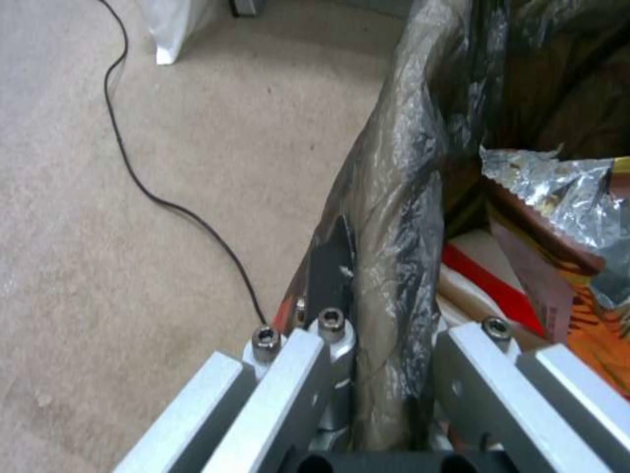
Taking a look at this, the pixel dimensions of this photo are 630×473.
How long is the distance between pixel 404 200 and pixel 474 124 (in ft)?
0.383

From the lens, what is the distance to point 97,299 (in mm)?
544

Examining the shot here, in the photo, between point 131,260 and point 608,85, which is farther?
point 131,260

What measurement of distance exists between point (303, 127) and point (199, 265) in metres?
0.288

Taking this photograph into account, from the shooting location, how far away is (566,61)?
0.184 m

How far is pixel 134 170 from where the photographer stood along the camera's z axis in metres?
0.648

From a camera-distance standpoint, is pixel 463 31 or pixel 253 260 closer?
pixel 463 31

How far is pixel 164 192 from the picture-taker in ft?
2.031

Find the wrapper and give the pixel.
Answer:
[558,196]

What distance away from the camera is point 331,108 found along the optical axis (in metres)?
0.667

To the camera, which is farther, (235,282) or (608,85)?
(235,282)

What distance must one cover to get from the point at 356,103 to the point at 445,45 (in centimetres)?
53.5

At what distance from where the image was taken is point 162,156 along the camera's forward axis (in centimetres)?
65.6

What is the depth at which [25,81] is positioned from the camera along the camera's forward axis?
78.9 cm

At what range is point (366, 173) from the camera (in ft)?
0.421

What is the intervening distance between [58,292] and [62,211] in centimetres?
13.5

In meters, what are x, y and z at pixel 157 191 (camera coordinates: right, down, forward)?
(-0.302, -0.071, 0.622)

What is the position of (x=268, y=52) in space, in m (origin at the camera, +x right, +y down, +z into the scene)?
(-0.105, -0.332, 0.755)
